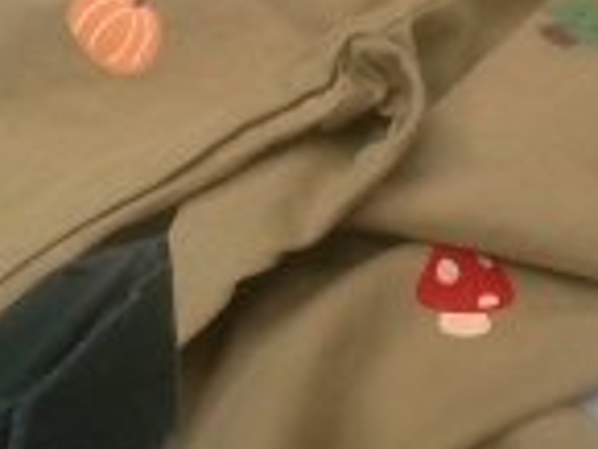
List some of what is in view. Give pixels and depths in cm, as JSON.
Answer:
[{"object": "pumpkin", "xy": [113, 30], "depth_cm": 27.9}, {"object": "green tree", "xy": [587, 22], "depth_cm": 25.9}, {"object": "mushroom", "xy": [463, 290], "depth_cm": 20.8}]

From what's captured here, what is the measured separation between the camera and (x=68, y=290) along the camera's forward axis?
8.5 cm

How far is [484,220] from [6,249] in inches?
4.78

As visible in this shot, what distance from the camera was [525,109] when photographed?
0.242 metres

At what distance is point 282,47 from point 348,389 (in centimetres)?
12.1

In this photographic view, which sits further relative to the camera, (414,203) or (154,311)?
(414,203)

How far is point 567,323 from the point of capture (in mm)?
198

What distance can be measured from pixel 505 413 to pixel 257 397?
53 mm

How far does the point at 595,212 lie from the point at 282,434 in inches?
3.68

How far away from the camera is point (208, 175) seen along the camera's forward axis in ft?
0.759

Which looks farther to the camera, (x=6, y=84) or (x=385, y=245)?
(x=6, y=84)

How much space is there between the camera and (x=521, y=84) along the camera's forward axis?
0.248m

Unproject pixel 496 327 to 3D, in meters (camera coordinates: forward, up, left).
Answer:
(0.200, -0.024, -0.045)

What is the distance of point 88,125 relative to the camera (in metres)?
0.270

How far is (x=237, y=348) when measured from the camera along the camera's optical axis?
0.206 meters

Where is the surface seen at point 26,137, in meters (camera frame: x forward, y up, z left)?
(0.270, 0.025, 0.076)

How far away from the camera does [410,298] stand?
209 mm

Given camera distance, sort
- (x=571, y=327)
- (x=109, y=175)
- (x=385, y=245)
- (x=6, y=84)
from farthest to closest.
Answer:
(x=6, y=84)
(x=109, y=175)
(x=385, y=245)
(x=571, y=327)
